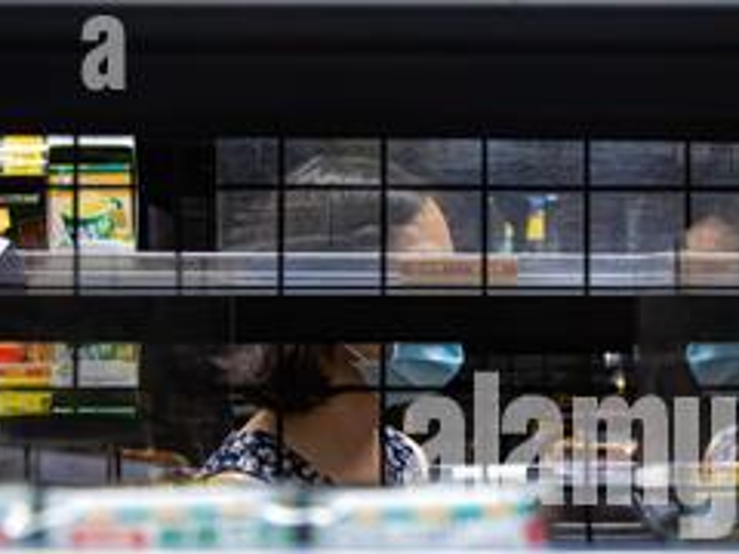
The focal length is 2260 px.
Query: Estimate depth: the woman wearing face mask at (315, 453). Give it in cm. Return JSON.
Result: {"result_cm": 232.6}
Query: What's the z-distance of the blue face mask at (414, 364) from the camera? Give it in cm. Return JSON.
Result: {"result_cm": 234.4}
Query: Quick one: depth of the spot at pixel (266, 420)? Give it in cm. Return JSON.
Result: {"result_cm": 231.5}
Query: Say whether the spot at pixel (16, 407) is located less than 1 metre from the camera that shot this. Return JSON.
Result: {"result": false}
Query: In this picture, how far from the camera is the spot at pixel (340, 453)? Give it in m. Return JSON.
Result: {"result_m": 2.341}
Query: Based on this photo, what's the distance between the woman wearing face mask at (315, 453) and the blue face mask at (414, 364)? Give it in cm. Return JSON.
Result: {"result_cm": 13.8}
